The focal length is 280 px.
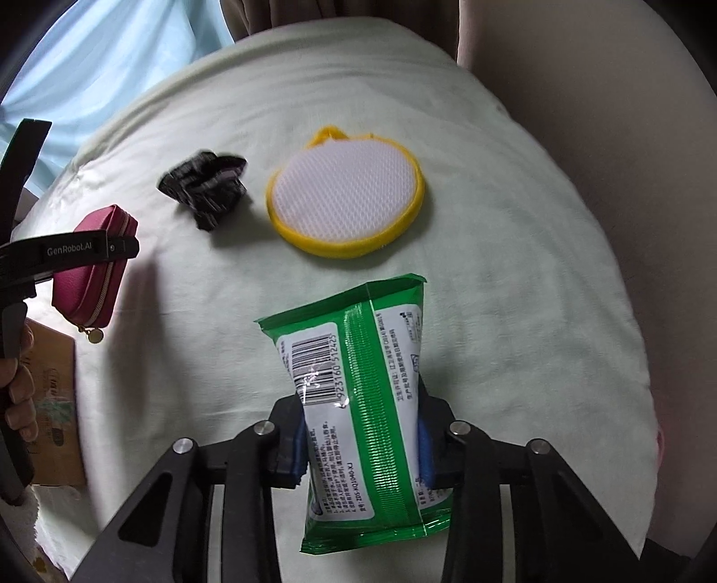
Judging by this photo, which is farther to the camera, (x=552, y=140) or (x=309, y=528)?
(x=552, y=140)

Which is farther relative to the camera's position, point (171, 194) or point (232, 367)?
point (171, 194)

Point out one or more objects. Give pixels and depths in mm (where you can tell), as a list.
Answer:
- black printed scarf (206, 193): 159 mm
- beige cushion (605, 135)

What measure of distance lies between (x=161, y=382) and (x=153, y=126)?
16.87 inches

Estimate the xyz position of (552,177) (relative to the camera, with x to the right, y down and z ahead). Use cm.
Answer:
(16.7, -10.7, 17.6)

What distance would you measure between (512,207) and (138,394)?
30.5 centimetres

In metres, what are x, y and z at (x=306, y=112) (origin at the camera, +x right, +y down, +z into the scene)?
(-0.053, -0.195, 0.233)

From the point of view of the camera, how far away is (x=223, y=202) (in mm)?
176

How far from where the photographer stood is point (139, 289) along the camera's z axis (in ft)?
0.582

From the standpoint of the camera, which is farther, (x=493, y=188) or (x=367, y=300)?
(x=493, y=188)

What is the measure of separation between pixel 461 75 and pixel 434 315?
32.8 cm

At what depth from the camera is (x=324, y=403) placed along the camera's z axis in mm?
86

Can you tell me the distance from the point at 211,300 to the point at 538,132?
1.811ft

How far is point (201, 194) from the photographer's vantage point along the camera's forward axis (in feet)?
0.516

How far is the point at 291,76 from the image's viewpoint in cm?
27.2

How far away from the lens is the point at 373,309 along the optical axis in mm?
94

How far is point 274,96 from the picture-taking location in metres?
0.256

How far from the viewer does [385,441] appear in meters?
0.077
